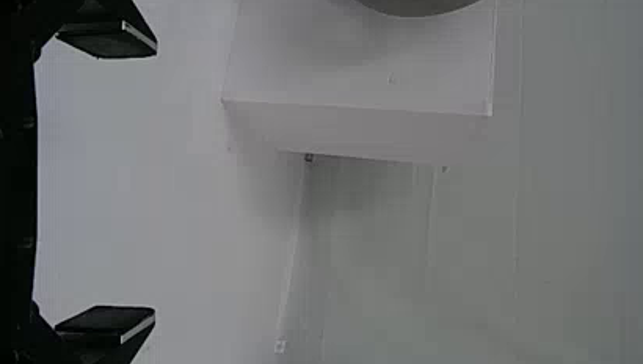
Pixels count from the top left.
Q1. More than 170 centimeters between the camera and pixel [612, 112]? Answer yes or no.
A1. No.

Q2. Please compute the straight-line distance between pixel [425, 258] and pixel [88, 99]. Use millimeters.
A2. 887 millimeters.

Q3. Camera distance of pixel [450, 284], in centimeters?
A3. 95.0 centimeters.

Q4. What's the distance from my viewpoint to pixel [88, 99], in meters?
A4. 0.329 meters.

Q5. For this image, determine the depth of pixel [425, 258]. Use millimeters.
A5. 975 millimeters.

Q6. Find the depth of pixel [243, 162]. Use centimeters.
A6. 65.2 centimeters.

